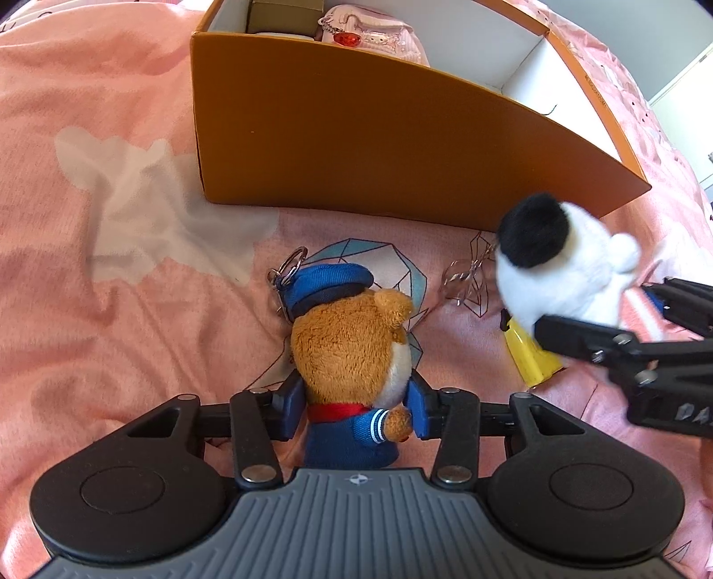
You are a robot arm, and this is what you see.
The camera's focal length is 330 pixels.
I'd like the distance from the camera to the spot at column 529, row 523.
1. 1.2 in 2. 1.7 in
2
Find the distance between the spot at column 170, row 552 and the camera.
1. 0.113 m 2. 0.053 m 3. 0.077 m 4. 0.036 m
4
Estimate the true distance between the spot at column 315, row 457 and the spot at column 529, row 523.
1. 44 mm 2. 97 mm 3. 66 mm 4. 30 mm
2
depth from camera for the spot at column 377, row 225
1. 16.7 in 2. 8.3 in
2
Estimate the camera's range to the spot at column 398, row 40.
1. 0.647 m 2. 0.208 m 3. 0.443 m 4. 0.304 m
2
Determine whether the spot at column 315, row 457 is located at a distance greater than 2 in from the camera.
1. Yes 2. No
1
